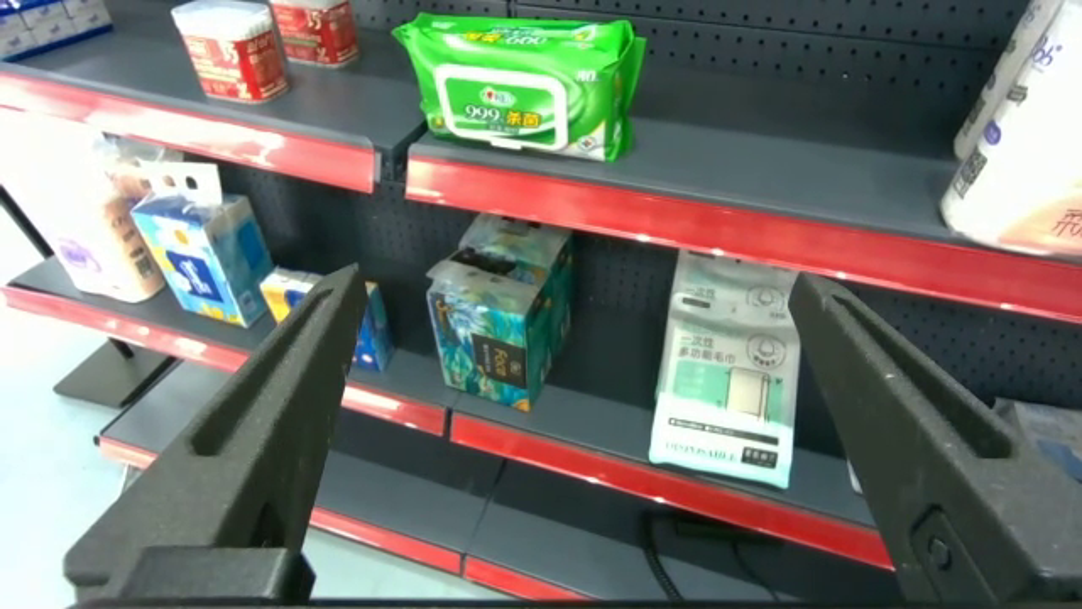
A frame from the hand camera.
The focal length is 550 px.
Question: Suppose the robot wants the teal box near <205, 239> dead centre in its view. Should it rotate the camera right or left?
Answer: Left.

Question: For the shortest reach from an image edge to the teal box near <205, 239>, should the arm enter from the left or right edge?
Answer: Left.

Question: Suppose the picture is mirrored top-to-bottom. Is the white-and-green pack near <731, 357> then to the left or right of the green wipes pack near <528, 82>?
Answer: Right.

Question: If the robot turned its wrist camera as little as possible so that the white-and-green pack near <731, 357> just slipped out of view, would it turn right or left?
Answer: Left.

